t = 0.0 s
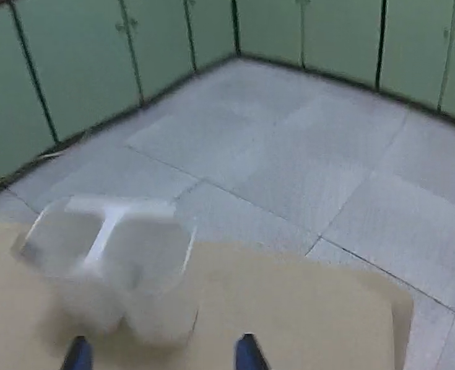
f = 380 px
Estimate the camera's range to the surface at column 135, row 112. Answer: 1.90 m
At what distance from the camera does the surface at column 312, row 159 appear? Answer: 1.51 m
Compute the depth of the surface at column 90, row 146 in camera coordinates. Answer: 1.66 m
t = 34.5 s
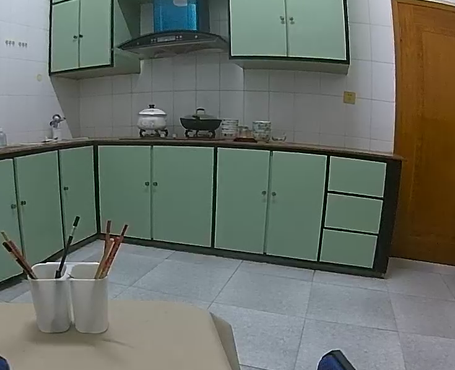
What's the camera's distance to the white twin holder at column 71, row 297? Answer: 0.64 m
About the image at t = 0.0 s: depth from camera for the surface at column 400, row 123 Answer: 1.75 m
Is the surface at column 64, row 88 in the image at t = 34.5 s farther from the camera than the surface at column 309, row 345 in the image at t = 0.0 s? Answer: yes
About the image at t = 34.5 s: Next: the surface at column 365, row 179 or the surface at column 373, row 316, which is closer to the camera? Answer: the surface at column 373, row 316
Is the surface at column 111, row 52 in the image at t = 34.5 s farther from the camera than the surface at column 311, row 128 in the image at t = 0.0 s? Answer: yes
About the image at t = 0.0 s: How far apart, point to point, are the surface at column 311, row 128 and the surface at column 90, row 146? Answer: 1.00 m
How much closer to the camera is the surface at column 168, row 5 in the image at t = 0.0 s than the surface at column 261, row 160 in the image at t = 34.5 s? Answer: 0.65 m
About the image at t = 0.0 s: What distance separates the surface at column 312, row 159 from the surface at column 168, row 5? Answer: 1.07 m
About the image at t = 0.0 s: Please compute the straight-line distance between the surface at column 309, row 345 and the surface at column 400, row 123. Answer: 1.67 m
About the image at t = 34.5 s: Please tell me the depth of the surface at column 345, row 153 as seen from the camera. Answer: 2.30 m
